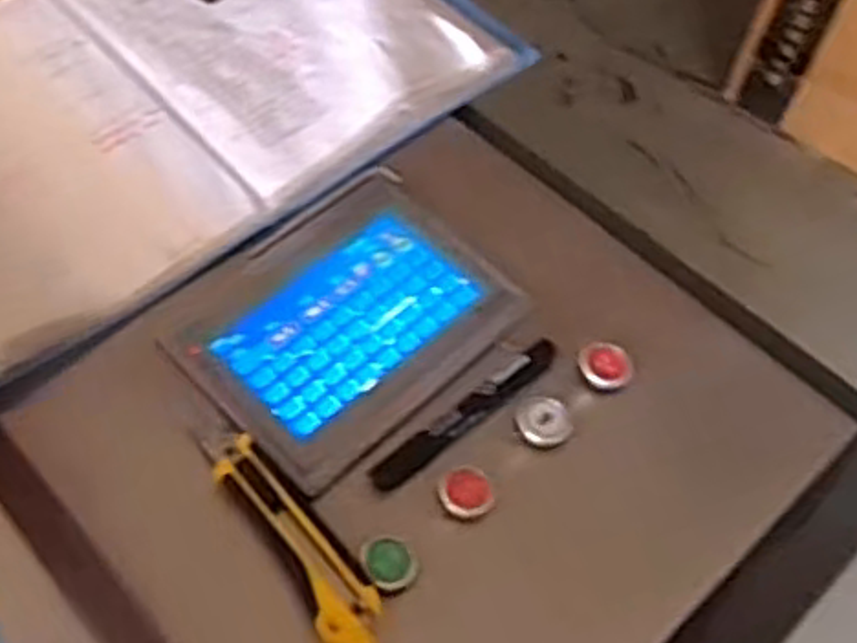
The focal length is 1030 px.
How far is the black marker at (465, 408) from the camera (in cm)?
60.6
